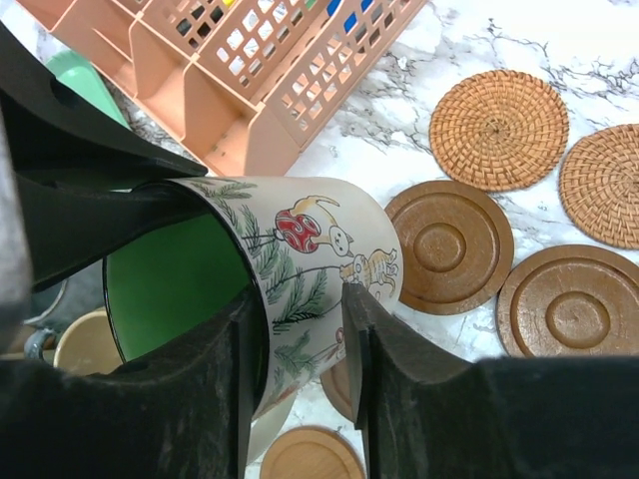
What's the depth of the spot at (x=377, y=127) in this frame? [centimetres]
35.7 centimetres
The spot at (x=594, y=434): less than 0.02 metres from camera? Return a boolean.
false
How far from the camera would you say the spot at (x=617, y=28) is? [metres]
0.316 metres
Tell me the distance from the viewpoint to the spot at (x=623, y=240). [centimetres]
28.4 centimetres
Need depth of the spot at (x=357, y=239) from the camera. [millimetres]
171 millimetres
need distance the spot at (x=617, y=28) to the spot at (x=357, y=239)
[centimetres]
31.8 centimetres
